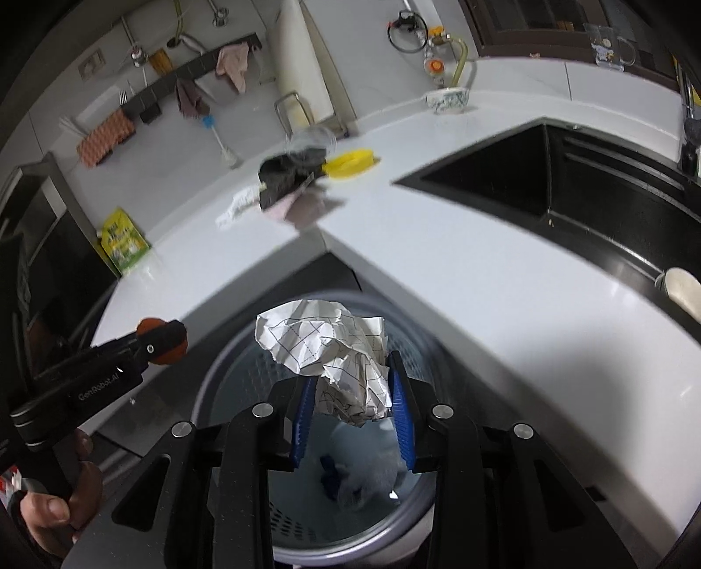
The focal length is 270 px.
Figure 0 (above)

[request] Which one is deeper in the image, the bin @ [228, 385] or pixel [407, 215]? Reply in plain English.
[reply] Of pixel [407, 215] and the bin @ [228, 385], the more remote from the camera is the bin @ [228, 385].
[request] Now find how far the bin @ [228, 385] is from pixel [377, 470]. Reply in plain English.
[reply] The segment joining pixel [377, 470] and the bin @ [228, 385] has a length of 24.9 centimetres.
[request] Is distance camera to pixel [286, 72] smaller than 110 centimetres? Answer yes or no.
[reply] Yes
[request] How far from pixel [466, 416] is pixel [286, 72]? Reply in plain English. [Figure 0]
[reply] The direct distance between pixel [286, 72] and pixel [466, 416] works out to 76.9 centimetres.
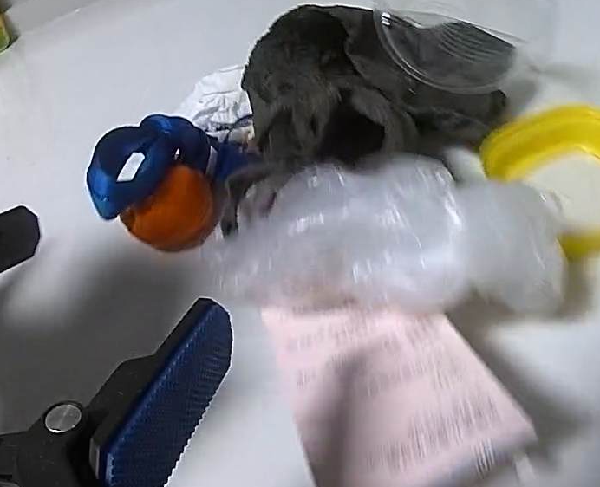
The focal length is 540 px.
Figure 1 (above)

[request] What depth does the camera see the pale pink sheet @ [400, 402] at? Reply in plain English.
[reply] The depth at the pale pink sheet @ [400, 402] is 13.2 centimetres.
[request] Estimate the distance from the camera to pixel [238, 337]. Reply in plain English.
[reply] In camera coordinates, pixel [238, 337] has a depth of 20.7 centimetres.
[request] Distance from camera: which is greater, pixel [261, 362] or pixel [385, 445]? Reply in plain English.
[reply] As for pixel [261, 362] and pixel [385, 445], the farther away is pixel [261, 362].
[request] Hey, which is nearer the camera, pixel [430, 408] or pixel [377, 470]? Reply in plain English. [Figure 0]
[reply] Of pixel [430, 408] and pixel [377, 470], the camera is closer to pixel [430, 408].
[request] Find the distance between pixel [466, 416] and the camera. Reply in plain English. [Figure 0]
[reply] Pixel [466, 416] lies at roughly 7.2 centimetres from the camera.
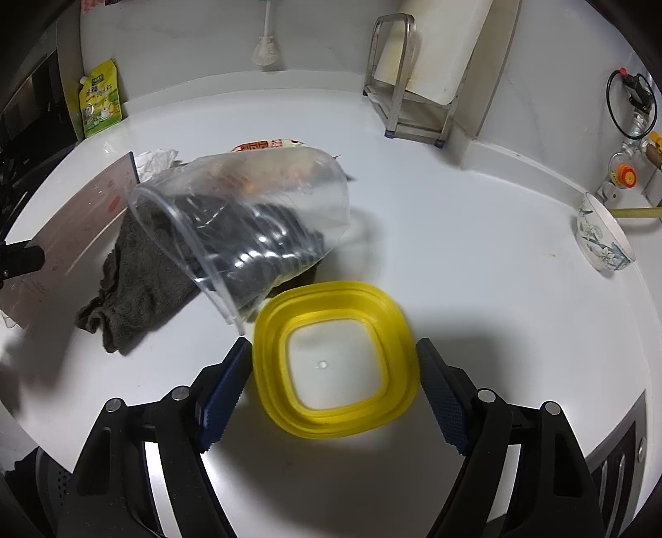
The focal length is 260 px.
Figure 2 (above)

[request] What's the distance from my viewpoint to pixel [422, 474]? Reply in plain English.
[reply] Measured from the camera, pixel [422, 474] is 9.3 centimetres away.
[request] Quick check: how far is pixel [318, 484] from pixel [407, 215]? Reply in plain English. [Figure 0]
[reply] Measured in 3D, the distance from pixel [318, 484] to pixel [407, 215] is 39.8 centimetres.
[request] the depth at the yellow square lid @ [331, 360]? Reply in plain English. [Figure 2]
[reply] The depth of the yellow square lid @ [331, 360] is 12.4 centimetres.
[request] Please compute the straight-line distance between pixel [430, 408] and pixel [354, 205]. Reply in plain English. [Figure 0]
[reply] The distance separating pixel [430, 408] and pixel [354, 205] is roughly 24.0 centimetres.
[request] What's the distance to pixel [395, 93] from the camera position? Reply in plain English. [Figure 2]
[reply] Measured from the camera, pixel [395, 93] is 22.3 centimetres away.
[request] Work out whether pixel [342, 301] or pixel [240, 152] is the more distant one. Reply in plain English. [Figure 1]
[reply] When pixel [342, 301] and pixel [240, 152] are compared by camera distance, the farther is pixel [240, 152].
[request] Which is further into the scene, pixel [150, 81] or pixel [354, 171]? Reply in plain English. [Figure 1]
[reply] Ranking pixel [150, 81] and pixel [354, 171] by depth, the farther comes out as pixel [150, 81].
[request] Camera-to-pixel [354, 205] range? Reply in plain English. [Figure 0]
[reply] From the lens, pixel [354, 205] is about 27.6 centimetres away.
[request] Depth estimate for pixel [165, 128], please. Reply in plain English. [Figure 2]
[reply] Measured from the camera, pixel [165, 128] is 27.6 centimetres away.
